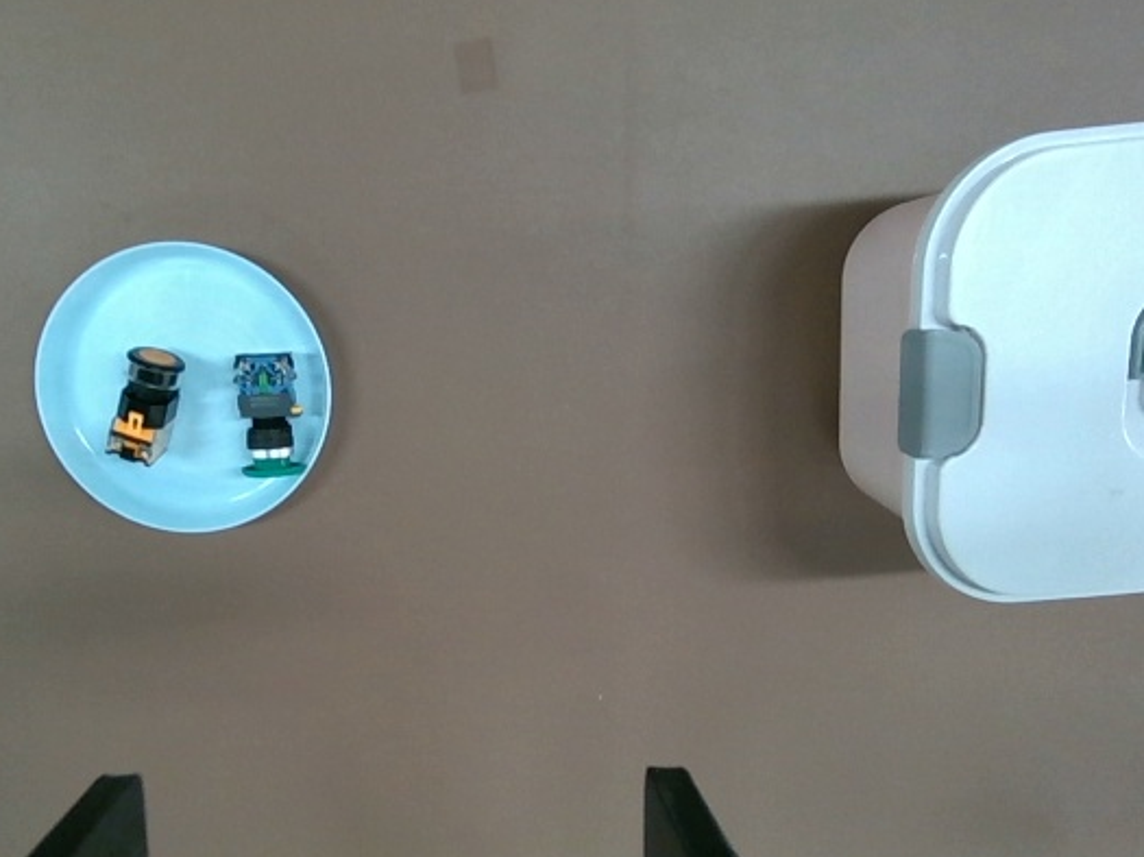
> If each were laid down on its own shelf, which would need the shorter shelf, the orange switch or the smooth light blue plate at 96,328?
[A] the orange switch [B] the smooth light blue plate
[A]
> Would the orange switch sit on the right once the photo is rotated through 180 degrees?
[A] yes [B] no
[A]
> If claim one is that the smooth light blue plate at 96,328 is narrower than the orange switch and claim two is that the smooth light blue plate at 96,328 is wider than the orange switch, which is accurate, claim one or claim two?
[A] claim one [B] claim two
[B]
> Cutting the print down the middle and keeping only the left piece, would you still have most of the orange switch?
[A] yes [B] no
[A]
> Would nudging the camera rightward bring the green-capped button at 266,408 closer to the middle of the view?
[A] yes [B] no
[B]
> If you ran np.flipud on the photo, which side would the smooth light blue plate at 96,328 appear on, right or left?
[A] right [B] left
[B]
